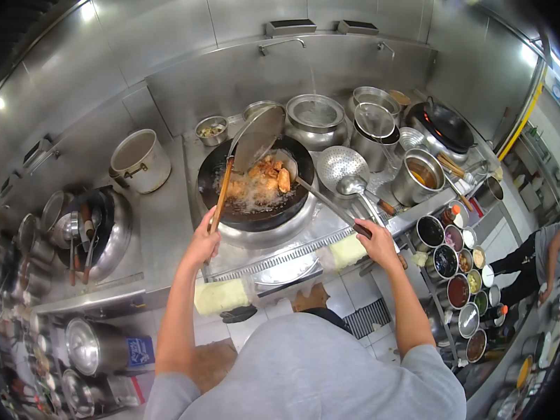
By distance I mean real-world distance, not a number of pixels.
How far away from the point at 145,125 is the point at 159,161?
0.34 m

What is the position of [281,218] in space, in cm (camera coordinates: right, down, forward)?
(0.7, 3.0, 80.7)

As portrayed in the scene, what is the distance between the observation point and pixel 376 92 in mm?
1230

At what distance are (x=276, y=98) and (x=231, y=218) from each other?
0.89 meters

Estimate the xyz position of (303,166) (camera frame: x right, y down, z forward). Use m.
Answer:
(0.092, -0.170, 0.824)

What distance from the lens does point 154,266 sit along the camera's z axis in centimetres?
78.8

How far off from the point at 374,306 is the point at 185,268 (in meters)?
1.51

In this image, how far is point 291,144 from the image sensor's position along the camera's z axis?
891 mm

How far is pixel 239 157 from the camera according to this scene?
0.77 metres

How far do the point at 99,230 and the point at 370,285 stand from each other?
184.1 centimetres

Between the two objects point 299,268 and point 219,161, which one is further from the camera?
point 219,161

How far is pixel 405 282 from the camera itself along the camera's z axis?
0.40 metres

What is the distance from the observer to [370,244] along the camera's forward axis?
1.598 ft

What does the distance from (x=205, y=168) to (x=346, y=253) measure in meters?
0.65

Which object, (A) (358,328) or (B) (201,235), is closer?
(B) (201,235)

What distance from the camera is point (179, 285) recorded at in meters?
0.41

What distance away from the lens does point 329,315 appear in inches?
22.73

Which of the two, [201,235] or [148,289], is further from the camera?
[148,289]

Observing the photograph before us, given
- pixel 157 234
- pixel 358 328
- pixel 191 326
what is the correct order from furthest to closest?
pixel 358 328, pixel 157 234, pixel 191 326

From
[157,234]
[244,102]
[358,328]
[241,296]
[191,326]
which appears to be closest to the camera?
[191,326]

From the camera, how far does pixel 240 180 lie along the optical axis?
2.670 feet

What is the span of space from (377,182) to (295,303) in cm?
105.2

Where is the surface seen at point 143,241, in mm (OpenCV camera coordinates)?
(-632, 147, 846)
